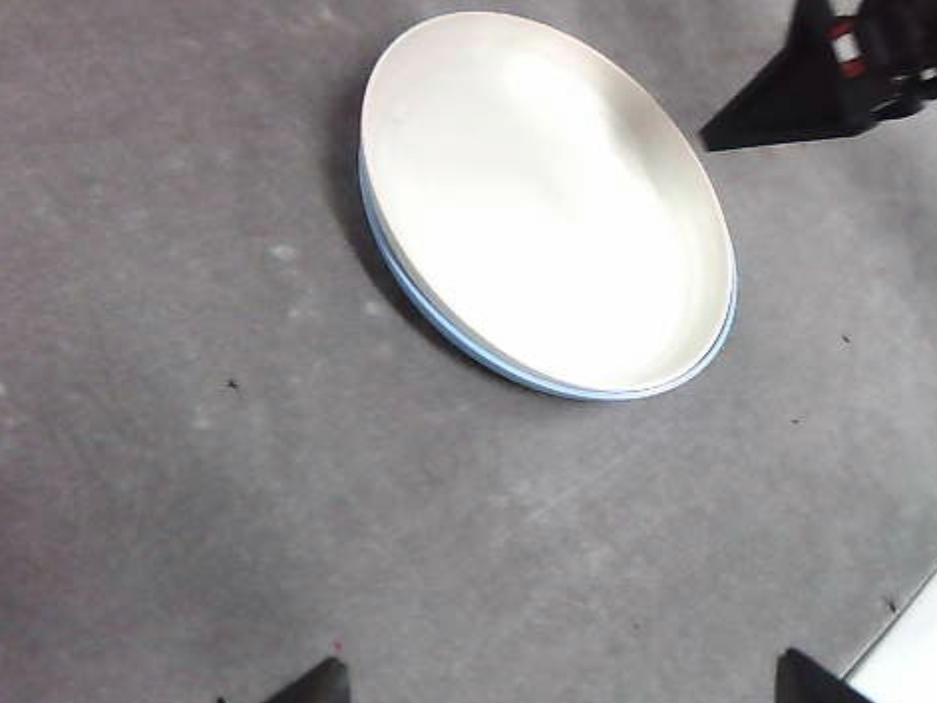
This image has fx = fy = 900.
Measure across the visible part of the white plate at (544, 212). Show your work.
Physical size ≈ 20.6 cm
Opposite edges: (384, 52), (700, 368)
Size in pixels = sqrt((700 - 384)^2 + (368 - 52)^2) = 447 px
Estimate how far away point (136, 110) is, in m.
0.381
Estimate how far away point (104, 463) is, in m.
0.318
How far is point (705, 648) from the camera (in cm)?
40.2
